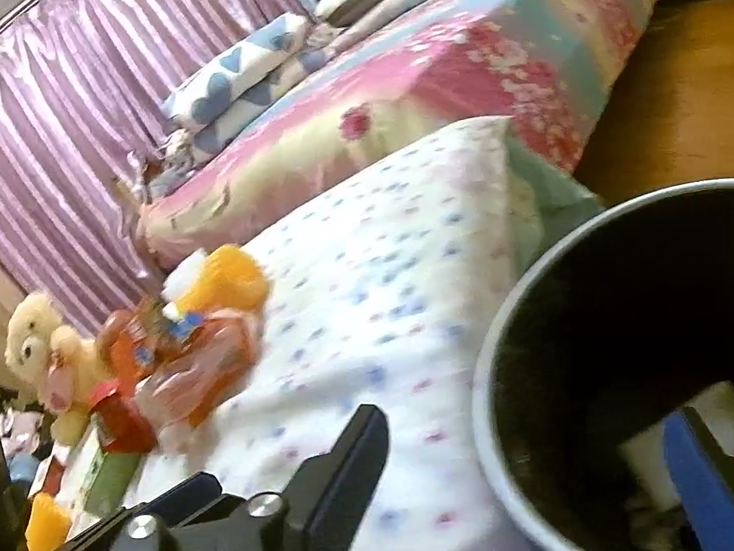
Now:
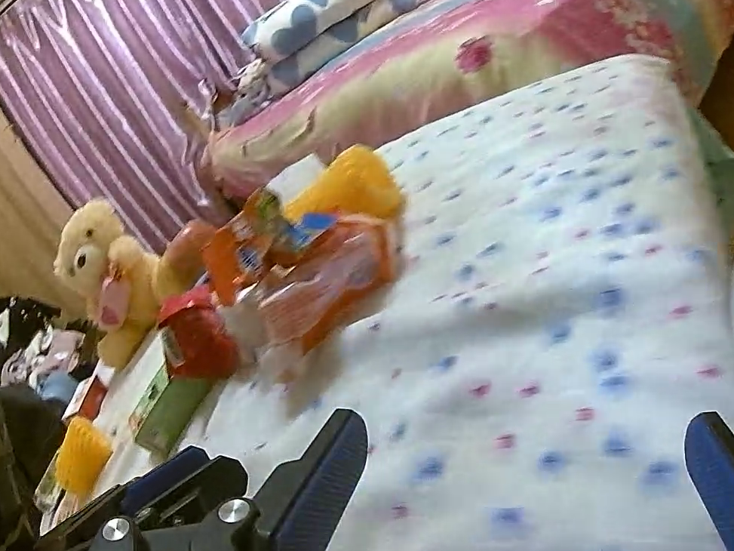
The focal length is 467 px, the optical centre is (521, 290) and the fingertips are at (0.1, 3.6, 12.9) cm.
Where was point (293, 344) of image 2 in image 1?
[182, 423]
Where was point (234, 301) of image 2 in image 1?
[135, 392]
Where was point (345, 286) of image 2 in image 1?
[219, 371]
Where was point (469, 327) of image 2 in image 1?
[290, 403]
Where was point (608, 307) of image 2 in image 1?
[375, 384]
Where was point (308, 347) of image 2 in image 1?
[195, 423]
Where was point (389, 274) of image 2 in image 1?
[251, 358]
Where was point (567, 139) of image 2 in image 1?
[385, 222]
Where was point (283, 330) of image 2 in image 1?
[173, 412]
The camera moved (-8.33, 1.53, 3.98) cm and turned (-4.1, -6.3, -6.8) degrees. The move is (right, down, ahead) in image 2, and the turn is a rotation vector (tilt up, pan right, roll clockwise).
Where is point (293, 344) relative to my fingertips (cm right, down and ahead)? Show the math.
Match in image 1: (182, 423)
Lens distortion: too large to triangulate
Depth ≈ 23.0 cm
Right of the camera ≈ -12.3 cm
Down from the camera ≈ 2.9 cm
From the fingertips = (right, down, depth) − fingertips = (-12.3, 2.9, 23.0) − (0.1, 3.6, 12.9) = (-12.4, -0.7, 10.1) cm
Between the fingers? no
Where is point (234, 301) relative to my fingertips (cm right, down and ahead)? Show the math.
Match in image 1: (135, 392)
Lens distortion: too large to triangulate
Depth ≈ 21.9 cm
Right of the camera ≈ -15.6 cm
Down from the camera ≈ 0.6 cm
From the fingertips = (right, down, depth) − fingertips = (-15.6, 0.6, 21.9) − (0.1, 3.6, 12.9) = (-15.7, -3.0, 9.0) cm
Between the fingers? no
